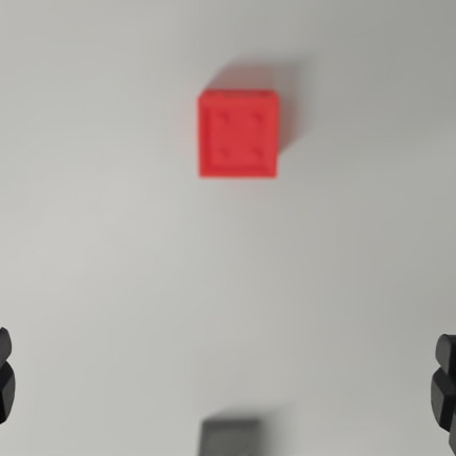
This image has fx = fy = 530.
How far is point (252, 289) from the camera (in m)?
0.442
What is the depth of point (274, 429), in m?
0.482
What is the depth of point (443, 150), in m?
0.405
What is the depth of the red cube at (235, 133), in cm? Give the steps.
True size: about 5.3 cm
Edges: (199, 133), (278, 133)
Size in pixels = 278 - 199 = 79 px
Distance from the camera = focal length * true size / size in pixels = 530 * 5.3 / 79 = 35.6 cm
